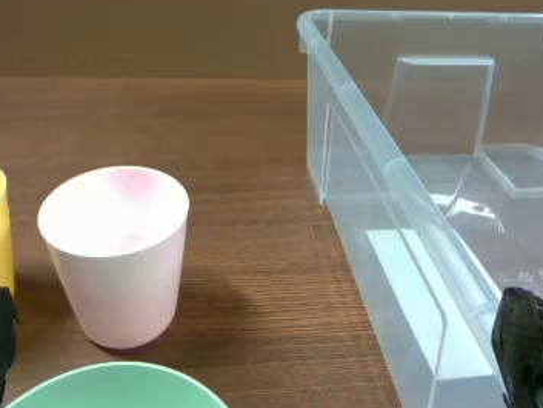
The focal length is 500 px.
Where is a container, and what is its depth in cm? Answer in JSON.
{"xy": [528, 140], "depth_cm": 49.2}
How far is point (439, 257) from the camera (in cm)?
16.7
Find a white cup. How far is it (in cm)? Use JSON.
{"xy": [114, 213], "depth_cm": 30.2}
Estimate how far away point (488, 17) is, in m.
0.43
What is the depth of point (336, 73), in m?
0.31
